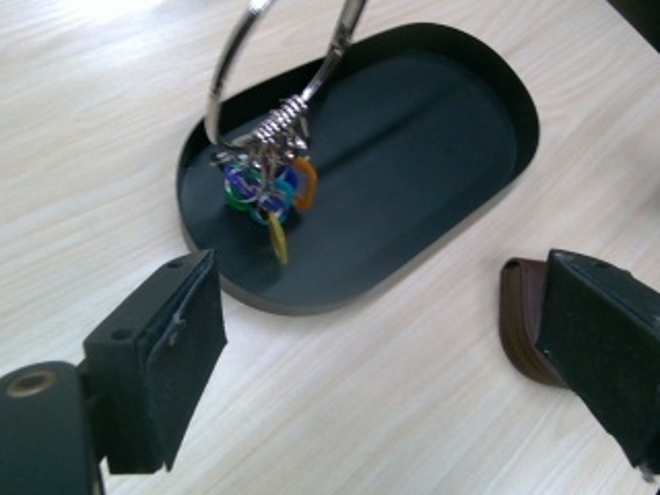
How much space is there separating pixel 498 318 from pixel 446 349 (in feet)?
0.157

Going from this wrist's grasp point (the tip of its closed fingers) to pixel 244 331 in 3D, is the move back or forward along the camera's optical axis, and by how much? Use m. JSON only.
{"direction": "forward", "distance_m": 0.154}

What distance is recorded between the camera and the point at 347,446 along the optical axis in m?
0.259

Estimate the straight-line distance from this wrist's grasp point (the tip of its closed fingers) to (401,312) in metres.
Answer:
0.190

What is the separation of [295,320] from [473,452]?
137mm

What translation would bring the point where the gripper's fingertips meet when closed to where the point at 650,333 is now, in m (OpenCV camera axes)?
(0.037, 0.005, -0.047)

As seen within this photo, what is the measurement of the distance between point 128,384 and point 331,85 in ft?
1.050

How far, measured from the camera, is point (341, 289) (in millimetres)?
293

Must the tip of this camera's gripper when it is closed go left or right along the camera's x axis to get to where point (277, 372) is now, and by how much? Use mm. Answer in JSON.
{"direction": "left", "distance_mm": 42}

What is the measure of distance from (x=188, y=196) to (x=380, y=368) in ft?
0.536

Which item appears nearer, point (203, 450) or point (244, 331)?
point (203, 450)

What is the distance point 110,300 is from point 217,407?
8.6cm

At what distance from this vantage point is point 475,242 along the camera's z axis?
33.2 cm

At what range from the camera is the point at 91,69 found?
0.308 m

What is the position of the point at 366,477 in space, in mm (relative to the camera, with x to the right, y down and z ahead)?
(21, 132, 255)

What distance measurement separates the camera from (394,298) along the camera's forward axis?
300 millimetres

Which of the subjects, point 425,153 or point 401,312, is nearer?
point 401,312

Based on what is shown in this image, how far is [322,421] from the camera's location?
260mm

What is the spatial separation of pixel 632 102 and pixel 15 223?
53.4 cm

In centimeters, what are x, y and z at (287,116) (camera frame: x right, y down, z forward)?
(-2.2, -6.7, 23.0)

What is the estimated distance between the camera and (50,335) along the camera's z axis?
24.2 cm

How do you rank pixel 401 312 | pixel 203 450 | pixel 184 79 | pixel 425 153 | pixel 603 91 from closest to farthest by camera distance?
1. pixel 203 450
2. pixel 401 312
3. pixel 184 79
4. pixel 425 153
5. pixel 603 91

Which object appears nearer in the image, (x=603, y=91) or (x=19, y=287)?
(x=19, y=287)

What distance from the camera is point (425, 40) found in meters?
0.376

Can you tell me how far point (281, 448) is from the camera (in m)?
0.250

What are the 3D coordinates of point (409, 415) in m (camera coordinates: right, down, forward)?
(0.049, 0.103, 0.274)

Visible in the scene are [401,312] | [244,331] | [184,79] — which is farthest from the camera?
[184,79]
